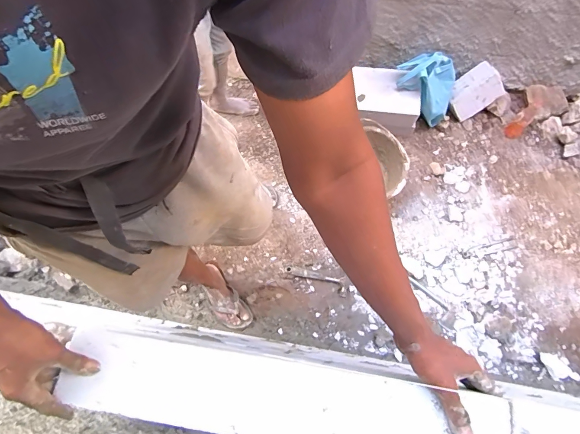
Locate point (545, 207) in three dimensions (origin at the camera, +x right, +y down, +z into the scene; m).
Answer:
(0.951, -0.035, 1.292)

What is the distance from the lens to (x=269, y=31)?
0.21 metres

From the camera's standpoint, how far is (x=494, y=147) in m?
1.40

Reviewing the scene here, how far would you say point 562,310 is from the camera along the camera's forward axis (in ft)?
3.83

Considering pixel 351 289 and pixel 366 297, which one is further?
pixel 351 289

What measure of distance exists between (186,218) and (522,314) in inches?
46.42

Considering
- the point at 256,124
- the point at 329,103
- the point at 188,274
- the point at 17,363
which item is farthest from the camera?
the point at 256,124

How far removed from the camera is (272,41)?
21.6 centimetres

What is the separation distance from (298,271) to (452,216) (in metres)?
0.61

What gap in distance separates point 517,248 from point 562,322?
10.69 inches

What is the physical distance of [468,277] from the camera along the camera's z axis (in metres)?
1.24

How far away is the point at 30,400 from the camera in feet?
1.38

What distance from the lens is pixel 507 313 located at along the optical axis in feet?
3.92

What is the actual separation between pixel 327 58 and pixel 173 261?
0.65 metres

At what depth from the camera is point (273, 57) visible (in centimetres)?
22.3

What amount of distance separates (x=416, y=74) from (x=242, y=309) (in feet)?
3.45

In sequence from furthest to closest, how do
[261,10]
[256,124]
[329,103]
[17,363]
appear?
1. [256,124]
2. [17,363]
3. [329,103]
4. [261,10]

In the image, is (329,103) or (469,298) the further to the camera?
(469,298)

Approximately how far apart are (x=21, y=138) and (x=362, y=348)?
3.734ft

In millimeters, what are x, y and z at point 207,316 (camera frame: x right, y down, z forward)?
(-296, 360, 1251)

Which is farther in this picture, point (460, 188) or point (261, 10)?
point (460, 188)

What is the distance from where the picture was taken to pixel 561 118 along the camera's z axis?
1.36m

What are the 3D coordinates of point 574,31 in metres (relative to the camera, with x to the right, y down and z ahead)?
(0.953, -0.621, 1.161)
